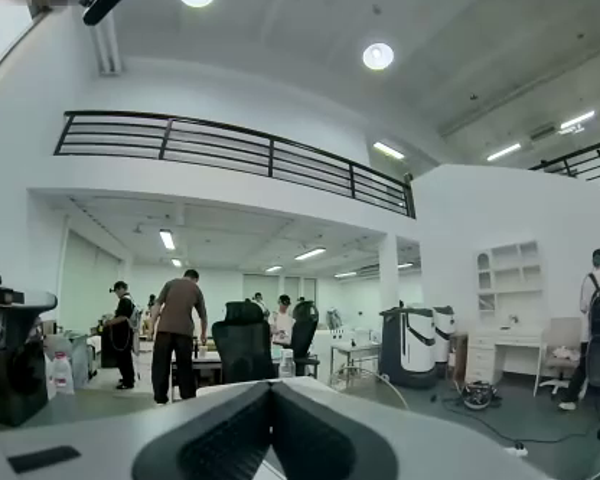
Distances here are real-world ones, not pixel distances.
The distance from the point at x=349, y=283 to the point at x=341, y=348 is 4.89 m.
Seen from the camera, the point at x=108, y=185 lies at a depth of 1.98 m.
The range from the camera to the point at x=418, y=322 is 2.61 m.
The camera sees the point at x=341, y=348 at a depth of 2.98 m.
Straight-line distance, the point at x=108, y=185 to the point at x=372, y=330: 7.82 m.
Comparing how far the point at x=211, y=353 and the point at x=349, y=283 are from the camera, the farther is the point at x=349, y=283.
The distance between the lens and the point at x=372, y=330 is 6.91 m.
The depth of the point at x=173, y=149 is 2.58 m.
